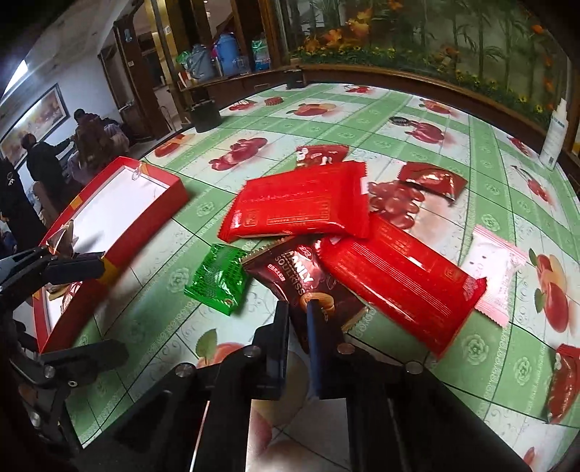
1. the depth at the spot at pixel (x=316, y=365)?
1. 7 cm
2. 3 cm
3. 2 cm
1
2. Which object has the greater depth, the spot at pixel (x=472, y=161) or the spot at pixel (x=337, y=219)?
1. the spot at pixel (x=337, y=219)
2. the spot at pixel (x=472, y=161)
2
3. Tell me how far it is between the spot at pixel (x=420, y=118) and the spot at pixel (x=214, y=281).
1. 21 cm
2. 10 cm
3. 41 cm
3
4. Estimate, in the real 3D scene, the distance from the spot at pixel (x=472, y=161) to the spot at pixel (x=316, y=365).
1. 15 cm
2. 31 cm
2
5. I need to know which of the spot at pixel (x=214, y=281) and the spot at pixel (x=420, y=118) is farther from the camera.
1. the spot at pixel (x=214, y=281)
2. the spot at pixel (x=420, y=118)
2
